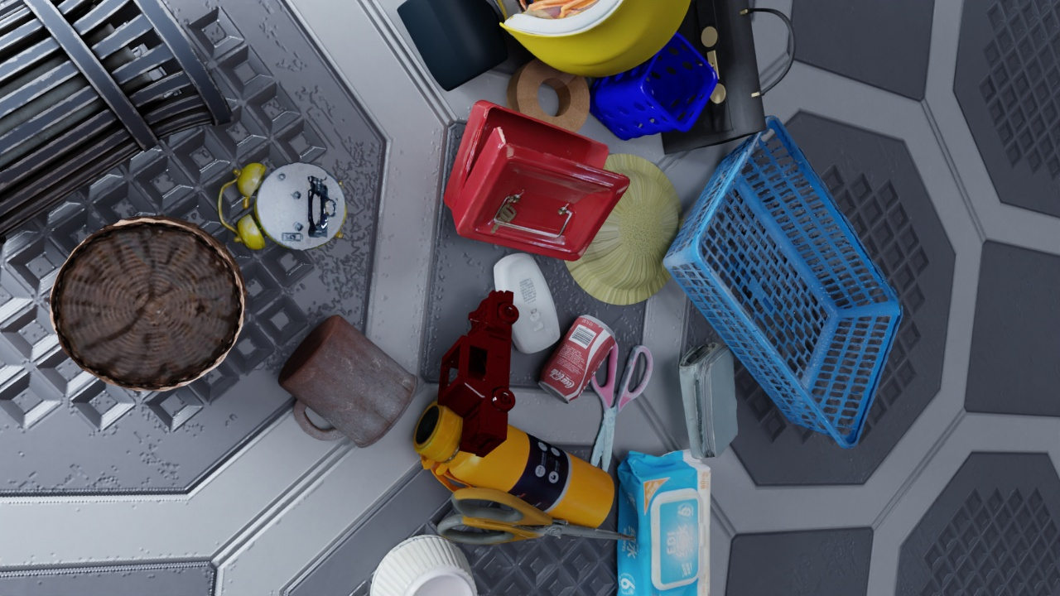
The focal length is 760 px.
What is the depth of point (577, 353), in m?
0.855
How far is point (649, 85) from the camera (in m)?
0.827
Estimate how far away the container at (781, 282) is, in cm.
96.8
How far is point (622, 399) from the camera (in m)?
0.930
